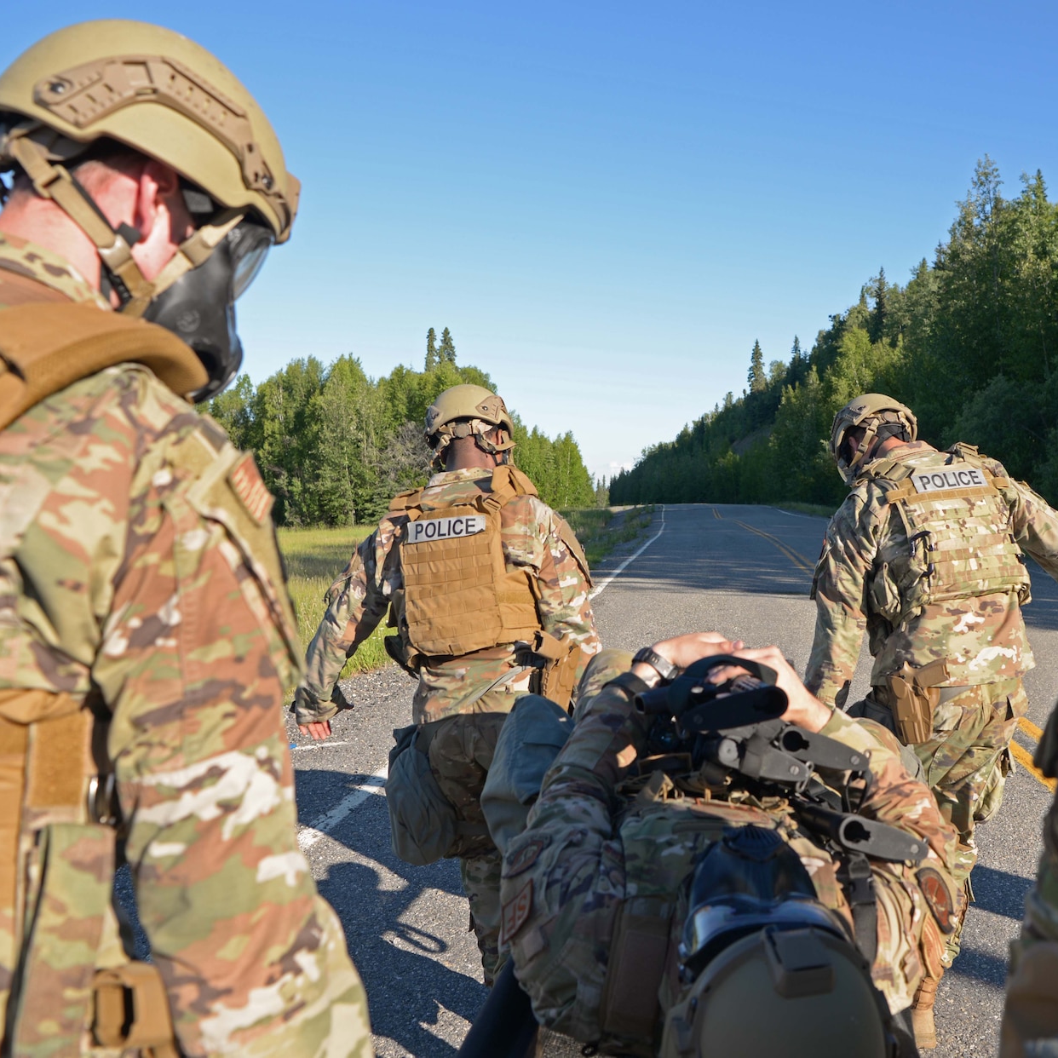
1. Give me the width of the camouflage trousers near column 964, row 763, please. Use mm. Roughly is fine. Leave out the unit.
364
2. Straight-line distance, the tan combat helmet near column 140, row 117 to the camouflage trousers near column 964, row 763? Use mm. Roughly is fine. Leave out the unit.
2145
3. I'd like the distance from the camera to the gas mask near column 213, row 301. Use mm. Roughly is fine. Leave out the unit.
1175
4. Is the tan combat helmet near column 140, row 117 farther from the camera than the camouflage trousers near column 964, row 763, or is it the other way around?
camouflage trousers
